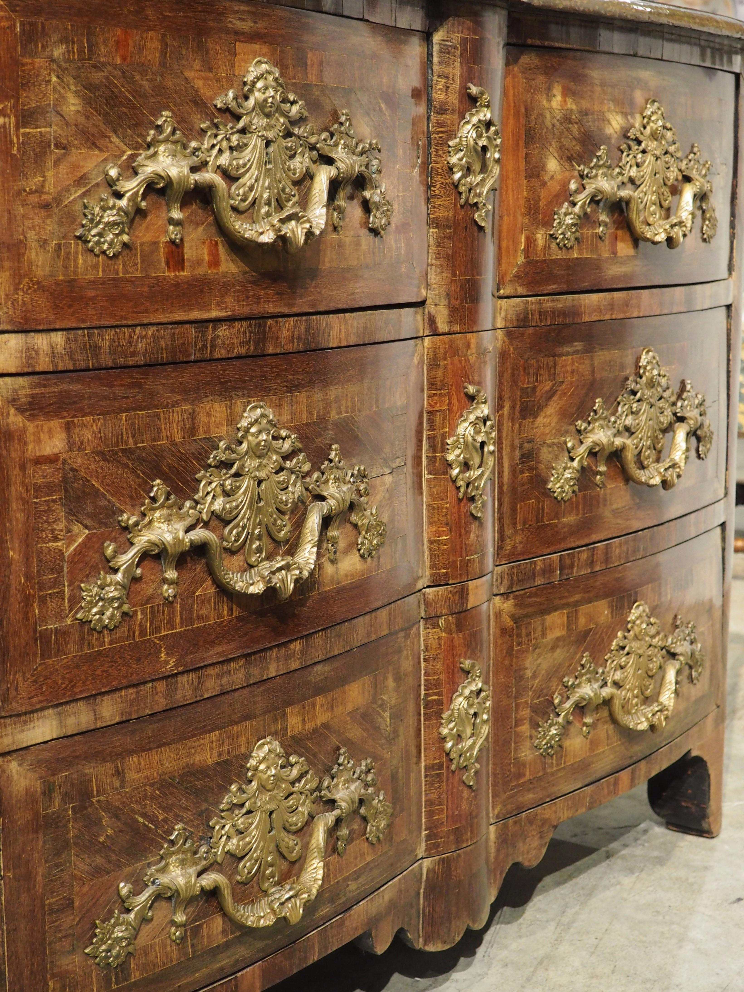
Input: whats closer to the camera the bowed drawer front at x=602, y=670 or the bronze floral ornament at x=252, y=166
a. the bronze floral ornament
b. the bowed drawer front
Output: a.
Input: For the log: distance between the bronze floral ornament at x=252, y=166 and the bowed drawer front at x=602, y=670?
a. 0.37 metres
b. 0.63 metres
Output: b.
